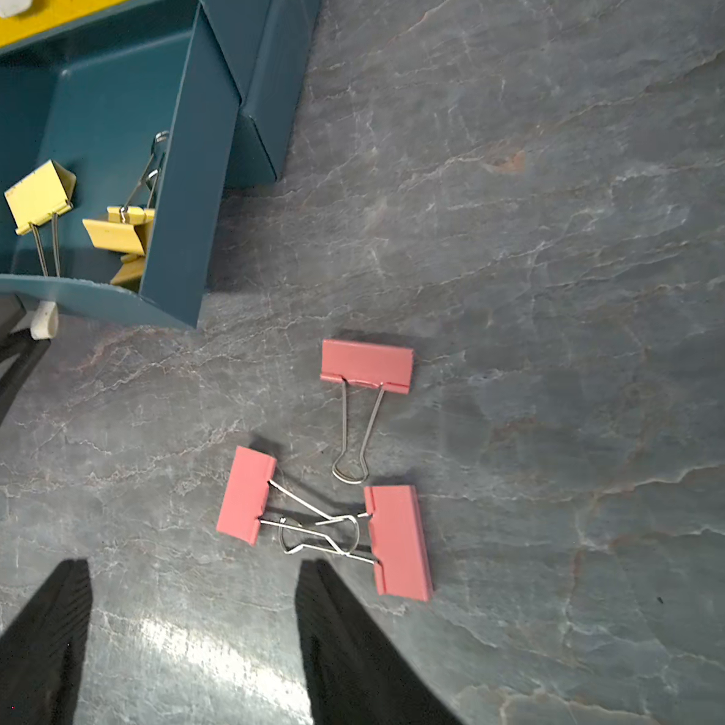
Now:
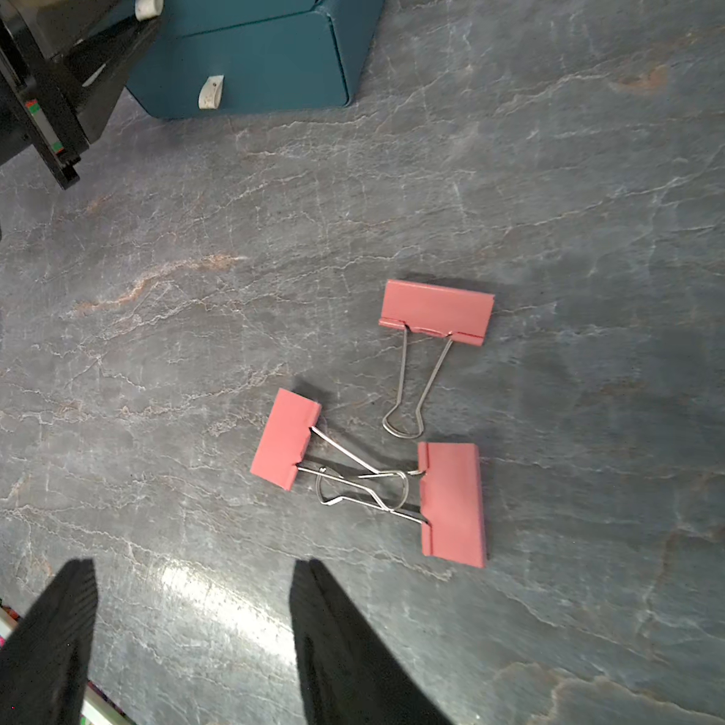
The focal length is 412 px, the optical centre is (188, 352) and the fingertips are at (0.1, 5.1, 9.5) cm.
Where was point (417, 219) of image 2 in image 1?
[344, 282]
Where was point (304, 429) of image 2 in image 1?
[263, 483]
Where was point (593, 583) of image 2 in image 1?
[522, 603]
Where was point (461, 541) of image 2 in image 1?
[409, 576]
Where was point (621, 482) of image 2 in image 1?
[533, 507]
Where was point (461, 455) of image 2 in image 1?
[401, 496]
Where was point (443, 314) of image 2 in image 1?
[373, 368]
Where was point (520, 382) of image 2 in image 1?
[444, 424]
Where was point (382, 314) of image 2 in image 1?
[322, 370]
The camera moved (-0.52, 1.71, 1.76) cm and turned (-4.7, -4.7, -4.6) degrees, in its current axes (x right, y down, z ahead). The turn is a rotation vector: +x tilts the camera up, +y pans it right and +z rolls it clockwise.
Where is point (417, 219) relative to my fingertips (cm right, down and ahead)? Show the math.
Match in image 1: (344, 282)
Lens distortion: small, but non-square pixels can throw off triangulation
Estimated depth ≈ 24.6 cm
Right of the camera ≈ 13.6 cm
Down from the camera ≈ -7.4 cm
Offset = (right, down, depth) − fingertips = (13.6, -7.4, 24.6) − (0.1, 5.1, 9.5) = (13.5, -12.5, 15.1) cm
If I closed now, would that point be between the fingertips? no
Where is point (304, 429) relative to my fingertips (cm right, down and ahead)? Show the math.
Match in image 1: (263, 483)
Lens distortion: small, but non-square pixels can throw off triangulation
Estimated depth ≈ 23.8 cm
Right of the camera ≈ 6.7 cm
Down from the camera ≈ 4.1 cm
Offset = (right, down, depth) − fingertips = (6.7, 4.1, 23.8) − (0.1, 5.1, 9.5) = (6.6, -1.0, 14.3) cm
If I closed now, would that point be between the fingertips? no
